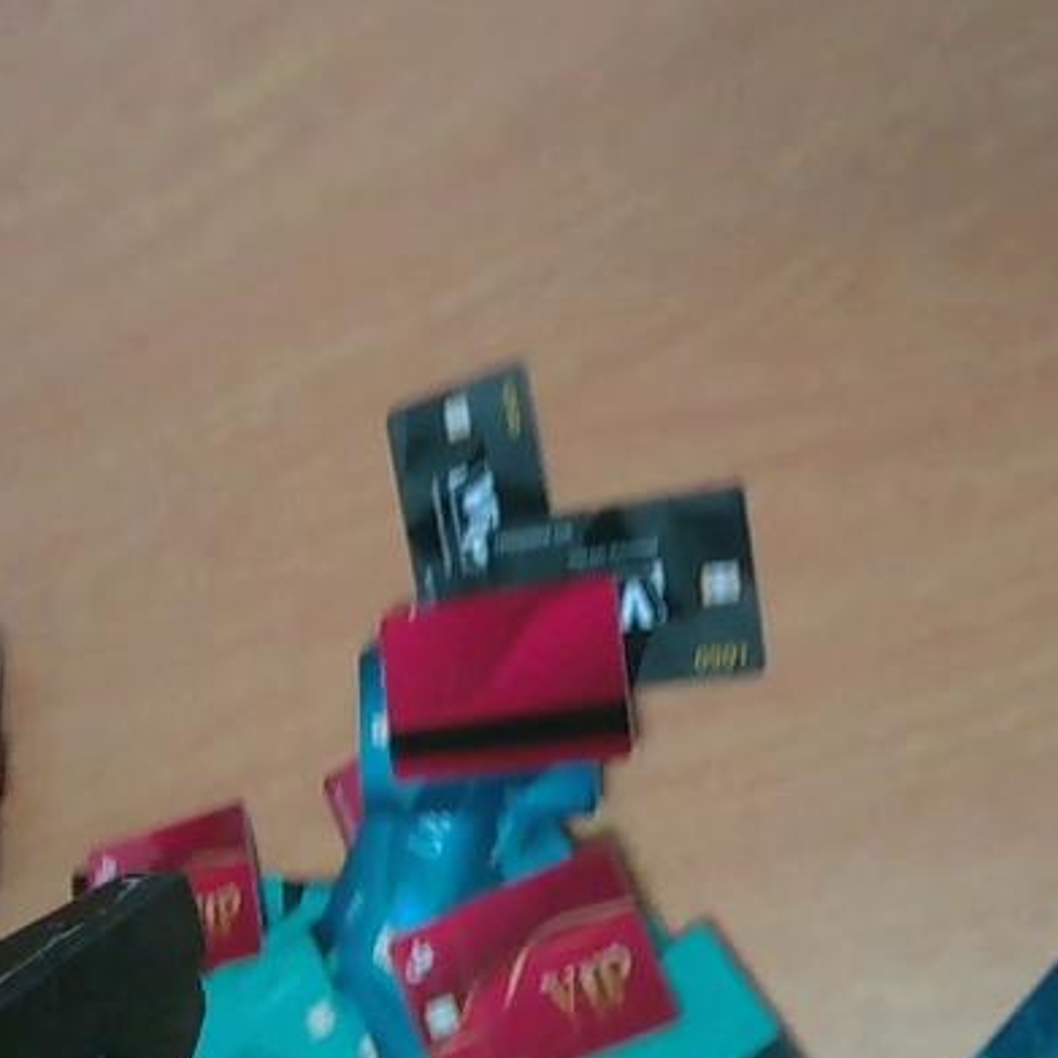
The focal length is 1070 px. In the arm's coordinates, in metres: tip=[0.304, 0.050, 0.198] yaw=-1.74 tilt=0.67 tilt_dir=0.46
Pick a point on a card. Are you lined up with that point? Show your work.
Card: pixel (464, 447)
Spot straight below the gripper: (1009, 739)
Offset right in the image ~ -0.165 m
Offset up in the image ~ 0.084 m
Image right, in the arm's axes = (cos(yaw), sin(yaw)) = (cos(-1.74), sin(-1.74)) = (-0.168, -0.986)
Image up, in the arm's axes = (-sin(yaw), cos(yaw)) = (0.986, -0.168)
Move = offset right * image right + offset up * image up = -0.165 * (-0.168, -0.986) + 0.084 * (0.986, -0.168) = (0.111, 0.149) m
New position = tip + move = (0.304, 0.050) + (0.111, 0.149) = (0.415, 0.199) m
Distance to move = sqrt(0.111**2 + 0.149**2) = 0.186 m
Lined up (within 0.02 m)? 0.186 >= 0.02, so no
